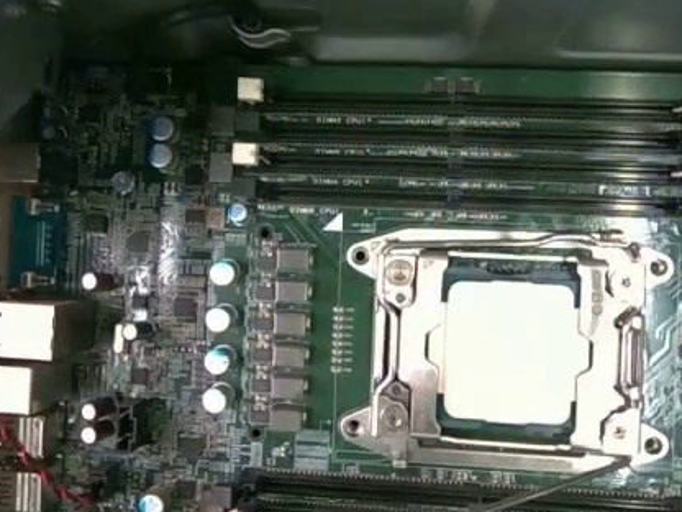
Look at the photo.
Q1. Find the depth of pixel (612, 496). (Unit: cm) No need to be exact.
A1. 21

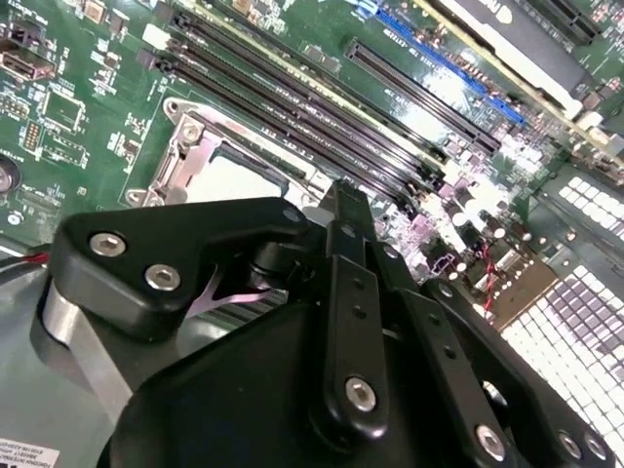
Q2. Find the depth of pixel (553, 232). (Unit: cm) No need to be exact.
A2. 22

